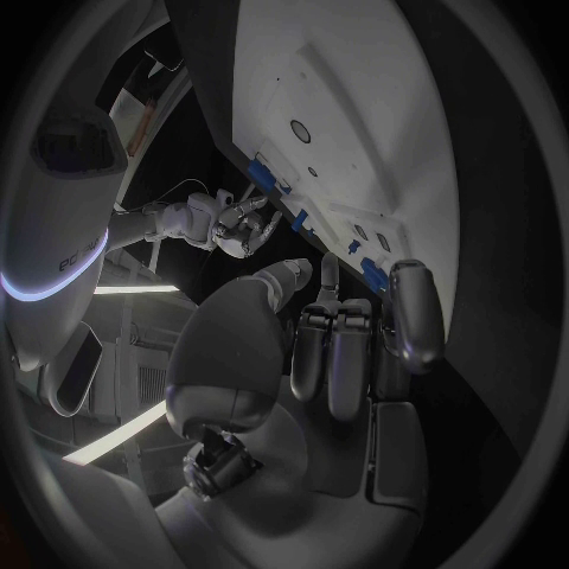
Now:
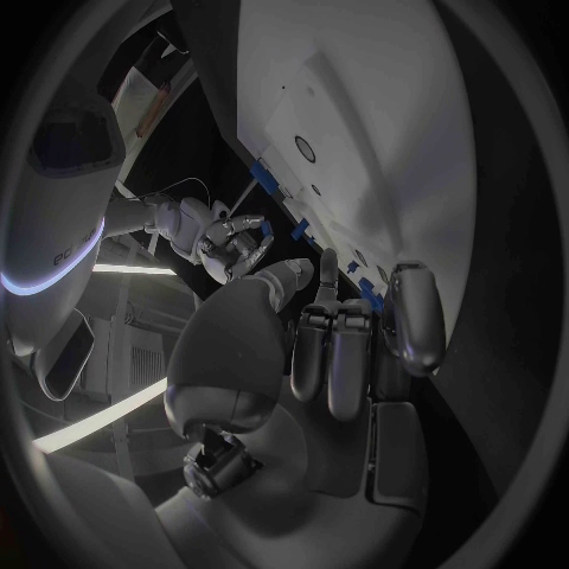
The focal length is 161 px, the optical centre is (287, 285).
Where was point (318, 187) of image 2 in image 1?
[314, 169]
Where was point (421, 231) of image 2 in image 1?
[411, 183]
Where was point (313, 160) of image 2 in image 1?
[308, 141]
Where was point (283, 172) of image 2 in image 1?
[280, 164]
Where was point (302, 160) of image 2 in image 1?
[298, 144]
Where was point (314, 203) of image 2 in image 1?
[311, 189]
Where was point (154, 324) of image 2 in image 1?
[159, 342]
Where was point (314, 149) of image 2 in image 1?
[309, 130]
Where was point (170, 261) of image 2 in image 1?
[171, 276]
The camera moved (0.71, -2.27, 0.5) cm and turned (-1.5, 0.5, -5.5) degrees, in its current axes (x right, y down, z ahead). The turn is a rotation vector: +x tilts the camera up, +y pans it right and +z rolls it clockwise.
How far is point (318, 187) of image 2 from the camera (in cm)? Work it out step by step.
Same point in image 1: (314, 169)
Lens distortion: too large to triangulate
Estimated depth: about 14.8 cm
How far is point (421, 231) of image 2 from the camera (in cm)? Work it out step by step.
Same point in image 1: (411, 183)
Lens distortion: too large to triangulate
Estimated depth: about 7.3 cm
